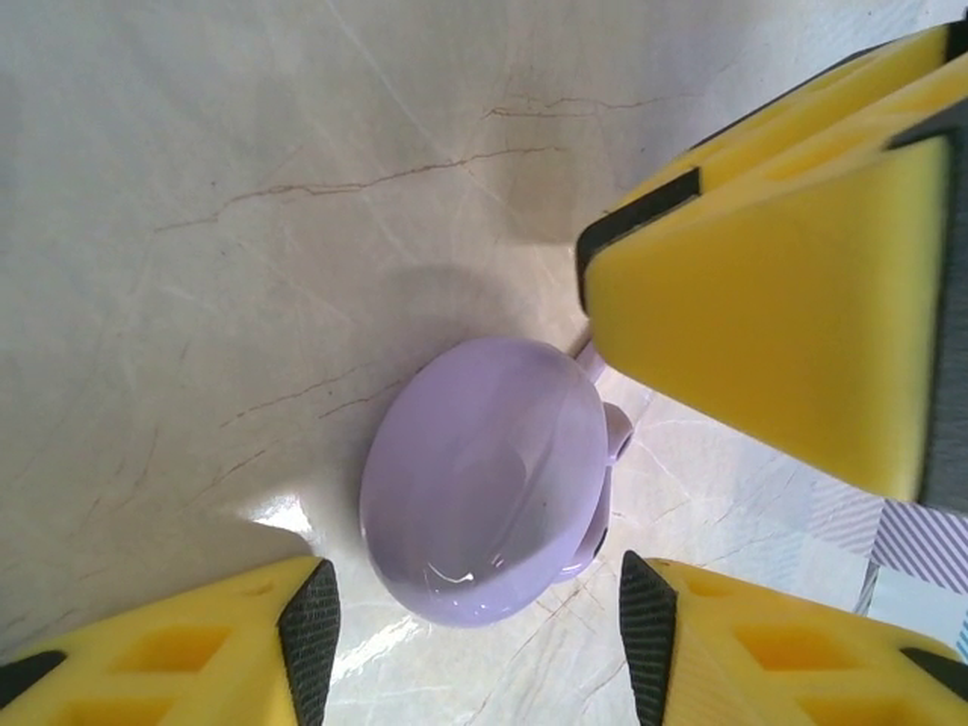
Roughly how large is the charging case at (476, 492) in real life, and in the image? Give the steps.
True size ~ 4.7 cm
Edges: (396, 599), (575, 362)
Size in pixels = sqrt((575 - 396)**2 + (599 - 362)**2) = 297 px
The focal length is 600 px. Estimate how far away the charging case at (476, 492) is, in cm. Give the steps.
Distance from the camera = focal length * true size / size in pixels = 600 * 4.7 / 297 = 9.5 cm
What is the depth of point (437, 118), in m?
0.090
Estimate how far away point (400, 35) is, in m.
0.082
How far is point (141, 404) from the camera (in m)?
0.069
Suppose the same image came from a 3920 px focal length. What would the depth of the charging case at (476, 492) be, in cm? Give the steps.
Distance from the camera = focal length * true size / size in pixels = 3920 * 4.7 / 297 = 62.0 cm
